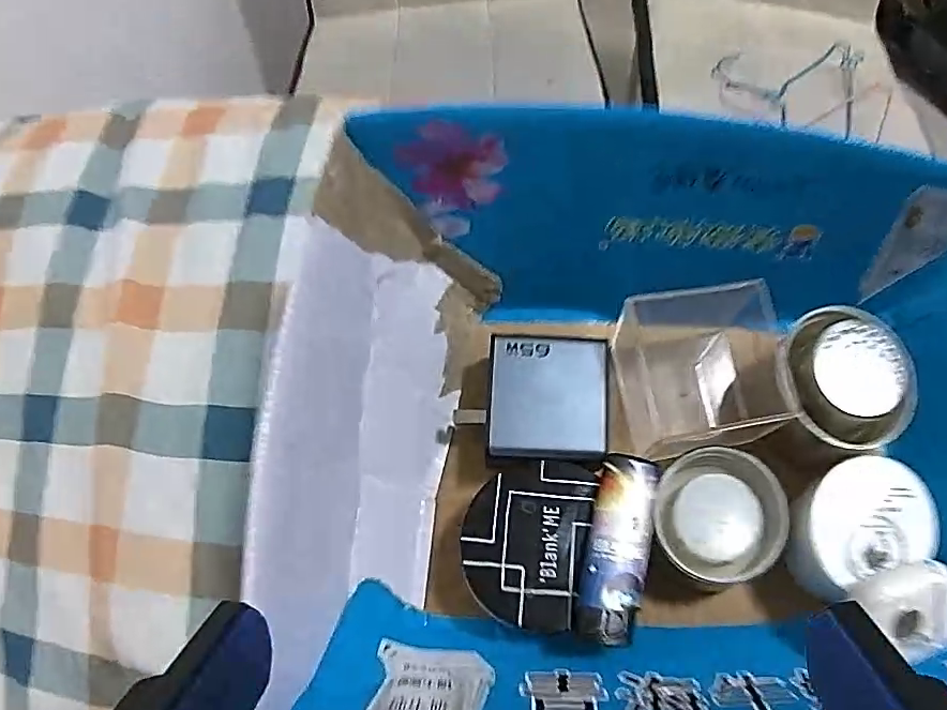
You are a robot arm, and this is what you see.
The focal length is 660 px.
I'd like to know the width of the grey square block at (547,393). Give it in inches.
around 2.1 in
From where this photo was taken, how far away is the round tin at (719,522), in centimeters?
around 28.5 cm
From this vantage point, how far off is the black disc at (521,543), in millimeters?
around 267 mm
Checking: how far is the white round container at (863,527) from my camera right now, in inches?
around 10.3 in
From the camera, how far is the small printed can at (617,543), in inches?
around 10.1 in
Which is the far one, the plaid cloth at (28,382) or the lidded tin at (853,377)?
the plaid cloth
